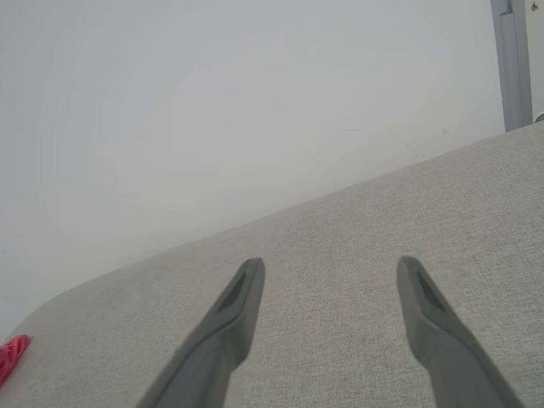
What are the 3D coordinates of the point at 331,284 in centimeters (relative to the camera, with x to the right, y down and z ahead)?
(5.4, 7.4, 29.1)

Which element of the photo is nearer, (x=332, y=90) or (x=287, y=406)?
(x=287, y=406)

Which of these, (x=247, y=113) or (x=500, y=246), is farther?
(x=247, y=113)

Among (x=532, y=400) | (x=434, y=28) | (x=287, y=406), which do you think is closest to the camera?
(x=532, y=400)

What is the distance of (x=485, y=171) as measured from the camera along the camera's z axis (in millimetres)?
308

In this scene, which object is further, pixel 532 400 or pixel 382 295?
pixel 382 295

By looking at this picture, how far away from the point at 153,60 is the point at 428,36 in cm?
42.4

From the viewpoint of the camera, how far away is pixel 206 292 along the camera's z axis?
37.9 centimetres

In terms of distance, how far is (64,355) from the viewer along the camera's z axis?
434 millimetres

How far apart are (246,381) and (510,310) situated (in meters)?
0.200

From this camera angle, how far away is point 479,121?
0.505m

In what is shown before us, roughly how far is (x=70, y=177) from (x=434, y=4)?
28.04 inches

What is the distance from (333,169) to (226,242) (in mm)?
252

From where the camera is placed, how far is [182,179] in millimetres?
660

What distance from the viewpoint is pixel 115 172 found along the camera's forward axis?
676 mm

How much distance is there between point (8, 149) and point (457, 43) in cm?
81.6

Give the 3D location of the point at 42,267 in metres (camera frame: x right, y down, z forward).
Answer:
(-0.557, 0.157, 0.873)

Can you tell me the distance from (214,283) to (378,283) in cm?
19.7

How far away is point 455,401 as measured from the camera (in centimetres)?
6.1

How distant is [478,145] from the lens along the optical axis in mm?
356

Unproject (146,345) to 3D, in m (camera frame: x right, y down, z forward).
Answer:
(-0.130, 0.148, 0.358)

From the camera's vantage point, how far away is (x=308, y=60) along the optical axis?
1.653 ft

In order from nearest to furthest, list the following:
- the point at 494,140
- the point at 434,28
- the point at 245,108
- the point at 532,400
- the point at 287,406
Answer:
1. the point at 532,400
2. the point at 287,406
3. the point at 494,140
4. the point at 434,28
5. the point at 245,108
